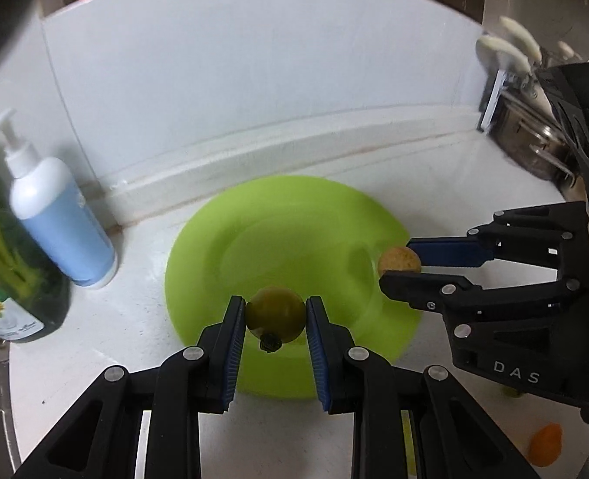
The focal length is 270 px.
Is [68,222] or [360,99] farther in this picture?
[360,99]

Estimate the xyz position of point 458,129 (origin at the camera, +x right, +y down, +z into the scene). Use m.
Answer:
(0.349, -0.227, 0.448)

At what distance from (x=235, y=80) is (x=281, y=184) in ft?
0.400

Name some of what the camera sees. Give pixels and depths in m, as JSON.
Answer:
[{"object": "round green fruit", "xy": [275, 315], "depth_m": 0.108}, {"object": "lime-green plate", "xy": [234, 254], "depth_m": 0.238}]

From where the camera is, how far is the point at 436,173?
0.348m

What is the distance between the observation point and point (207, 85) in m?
0.219

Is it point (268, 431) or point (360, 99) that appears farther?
point (360, 99)

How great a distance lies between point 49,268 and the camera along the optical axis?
0.560ft

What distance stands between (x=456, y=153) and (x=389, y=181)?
19.6 cm

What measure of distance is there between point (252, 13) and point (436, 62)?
0.311 m

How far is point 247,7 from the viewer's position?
0.571 ft

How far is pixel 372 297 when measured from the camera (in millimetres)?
213

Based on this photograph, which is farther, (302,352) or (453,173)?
(453,173)

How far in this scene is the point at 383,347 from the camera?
17.7 cm

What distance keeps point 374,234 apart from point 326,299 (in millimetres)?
82

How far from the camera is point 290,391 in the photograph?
15.4cm

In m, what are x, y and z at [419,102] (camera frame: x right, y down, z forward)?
(0.212, -0.226, 0.368)

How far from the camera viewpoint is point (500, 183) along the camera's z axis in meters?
0.352
